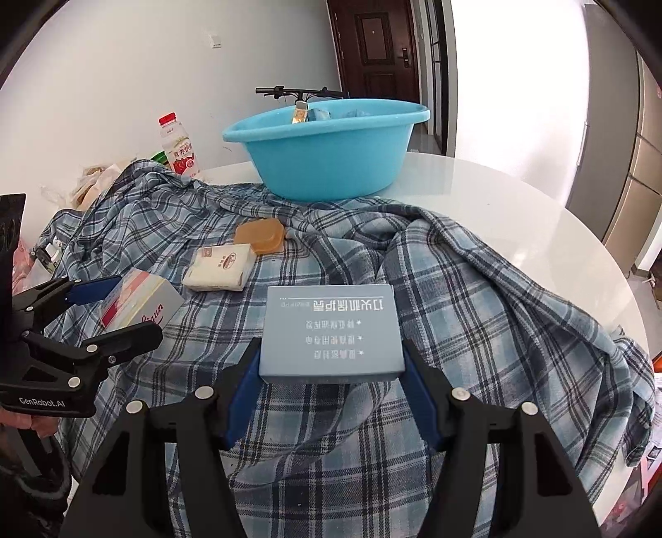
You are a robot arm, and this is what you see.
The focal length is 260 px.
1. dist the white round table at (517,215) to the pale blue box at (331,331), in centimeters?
34.2 cm
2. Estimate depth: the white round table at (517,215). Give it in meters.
0.285 m
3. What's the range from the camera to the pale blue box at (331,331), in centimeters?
10.9 cm
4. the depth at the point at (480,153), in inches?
48.4 in
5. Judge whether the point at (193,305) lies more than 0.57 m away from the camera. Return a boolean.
False
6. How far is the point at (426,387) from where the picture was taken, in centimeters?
7.7 cm
